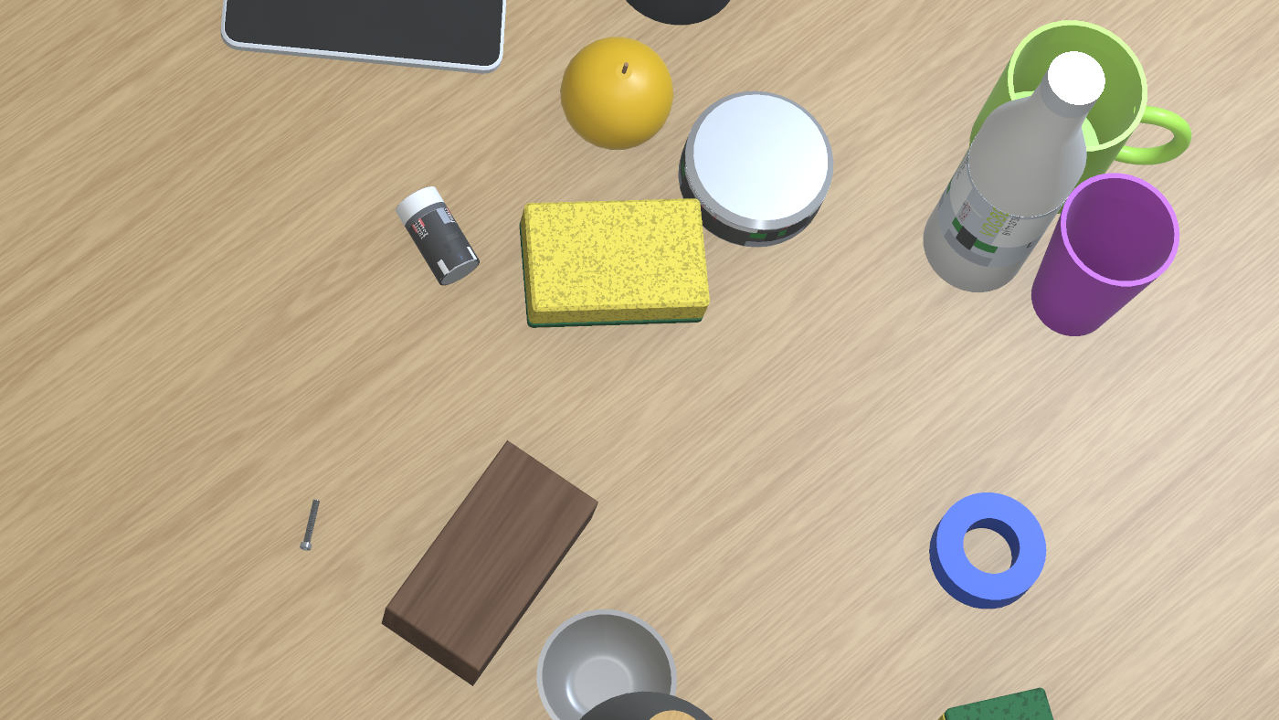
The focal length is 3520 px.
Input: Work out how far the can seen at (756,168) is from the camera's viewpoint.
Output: 1.98 m
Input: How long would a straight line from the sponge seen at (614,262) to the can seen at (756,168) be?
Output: 0.10 m
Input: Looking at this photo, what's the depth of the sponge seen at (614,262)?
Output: 1.96 m
